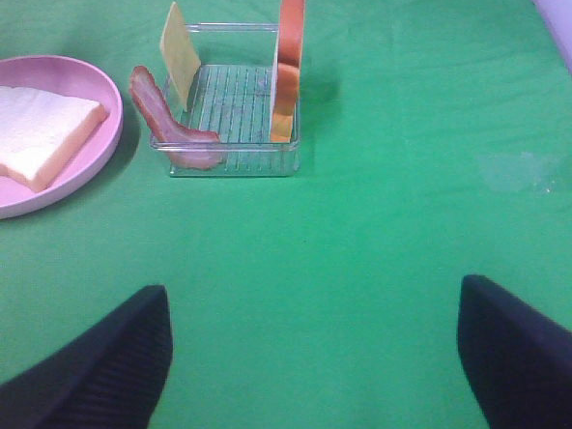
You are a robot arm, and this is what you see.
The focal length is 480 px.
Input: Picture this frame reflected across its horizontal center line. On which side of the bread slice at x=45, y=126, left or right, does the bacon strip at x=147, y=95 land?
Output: Right.
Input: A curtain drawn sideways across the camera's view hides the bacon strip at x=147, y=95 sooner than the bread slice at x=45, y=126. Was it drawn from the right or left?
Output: Right.
